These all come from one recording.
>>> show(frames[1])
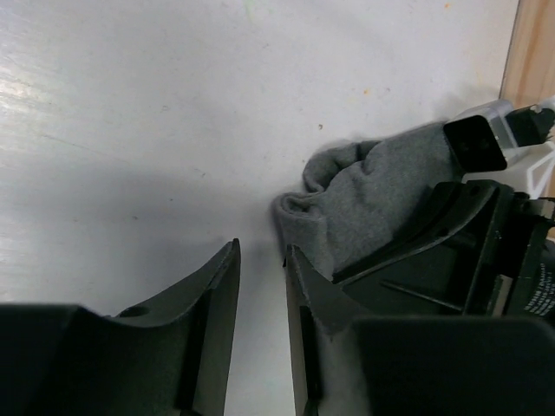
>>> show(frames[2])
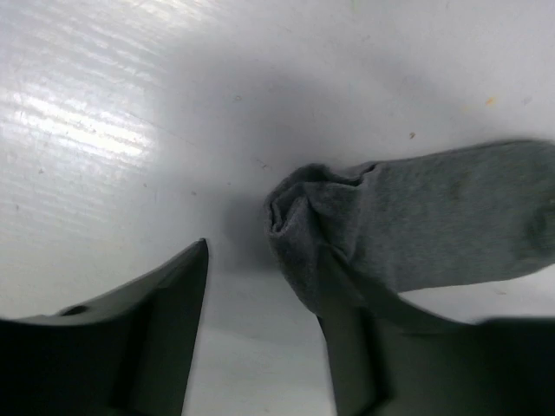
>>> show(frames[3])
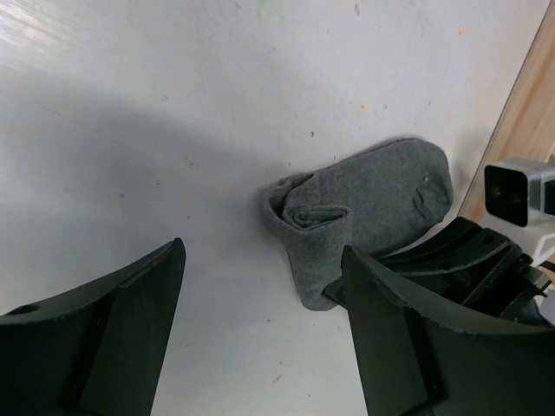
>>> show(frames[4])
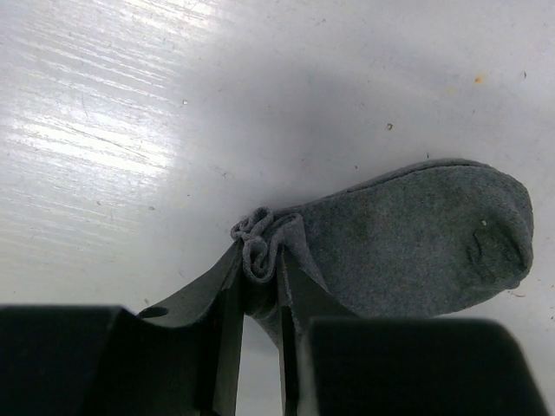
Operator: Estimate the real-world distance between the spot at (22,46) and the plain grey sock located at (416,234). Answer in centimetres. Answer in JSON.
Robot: {"answer_cm": 18.0}
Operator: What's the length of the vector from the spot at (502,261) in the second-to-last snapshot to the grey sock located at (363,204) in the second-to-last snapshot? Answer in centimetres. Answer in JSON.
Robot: {"answer_cm": 9.3}
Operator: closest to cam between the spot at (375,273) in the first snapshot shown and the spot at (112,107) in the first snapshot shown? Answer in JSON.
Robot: {"answer": "spot at (112,107) in the first snapshot shown"}
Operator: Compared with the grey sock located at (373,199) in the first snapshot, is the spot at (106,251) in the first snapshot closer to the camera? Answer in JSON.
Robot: {"answer": true}
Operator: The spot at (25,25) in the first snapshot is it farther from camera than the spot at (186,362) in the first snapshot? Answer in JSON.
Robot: {"answer": true}
